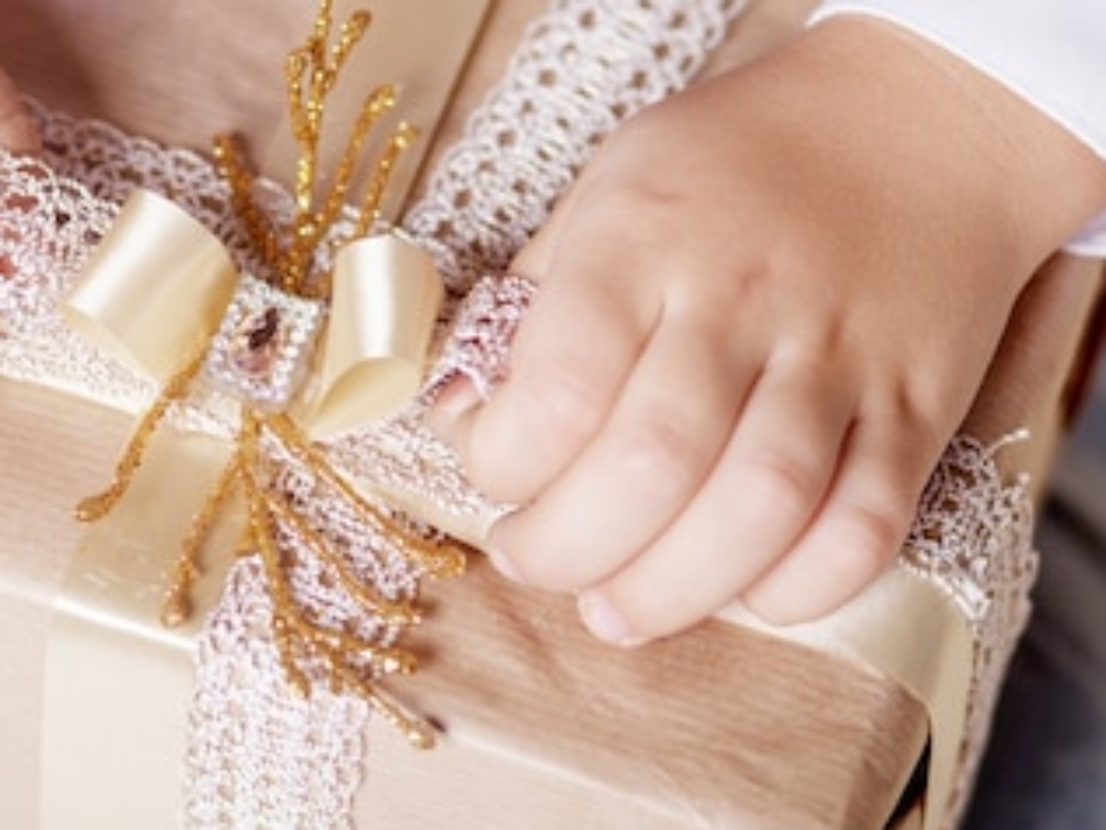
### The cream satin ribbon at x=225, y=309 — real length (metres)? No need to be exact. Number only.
0.04

